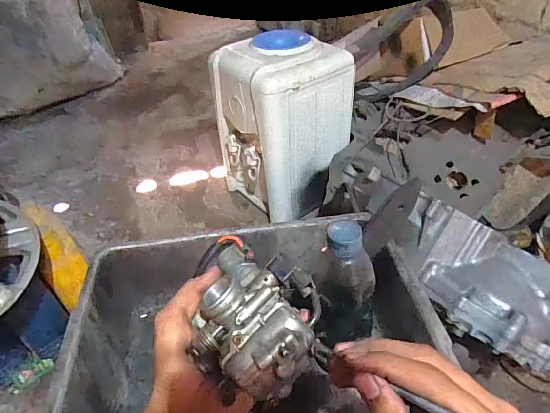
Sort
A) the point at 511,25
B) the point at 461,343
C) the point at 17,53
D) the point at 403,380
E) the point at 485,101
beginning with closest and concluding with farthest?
the point at 403,380, the point at 461,343, the point at 485,101, the point at 511,25, the point at 17,53

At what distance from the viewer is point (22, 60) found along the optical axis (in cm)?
167.4

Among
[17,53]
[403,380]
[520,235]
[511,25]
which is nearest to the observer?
[403,380]

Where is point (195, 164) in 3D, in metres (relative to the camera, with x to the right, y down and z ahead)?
(-0.303, -0.159, 1.485)

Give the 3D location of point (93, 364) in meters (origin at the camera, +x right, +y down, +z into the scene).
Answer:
(-0.194, 0.169, 0.421)

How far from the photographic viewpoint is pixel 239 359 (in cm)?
25.4

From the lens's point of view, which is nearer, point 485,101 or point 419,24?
point 485,101

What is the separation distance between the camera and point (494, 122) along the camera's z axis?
98.4cm

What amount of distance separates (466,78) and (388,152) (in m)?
0.288

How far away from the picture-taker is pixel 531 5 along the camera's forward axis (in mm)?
1242

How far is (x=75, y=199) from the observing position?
4.361ft

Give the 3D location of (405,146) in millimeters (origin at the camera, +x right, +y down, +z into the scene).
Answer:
(356, -163, 1053)

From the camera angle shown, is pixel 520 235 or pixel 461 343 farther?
pixel 520 235

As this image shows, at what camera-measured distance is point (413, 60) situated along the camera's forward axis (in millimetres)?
1185

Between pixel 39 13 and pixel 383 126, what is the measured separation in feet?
4.919

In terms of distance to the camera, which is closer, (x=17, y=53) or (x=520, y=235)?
(x=520, y=235)

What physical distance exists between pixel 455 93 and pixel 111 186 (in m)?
1.131

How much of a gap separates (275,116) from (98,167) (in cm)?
84.7

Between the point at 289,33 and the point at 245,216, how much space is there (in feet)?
1.816

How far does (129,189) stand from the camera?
1360 millimetres

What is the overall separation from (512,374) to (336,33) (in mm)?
1695

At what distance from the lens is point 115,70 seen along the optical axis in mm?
1992

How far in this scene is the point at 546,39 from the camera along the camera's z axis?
3.826 feet
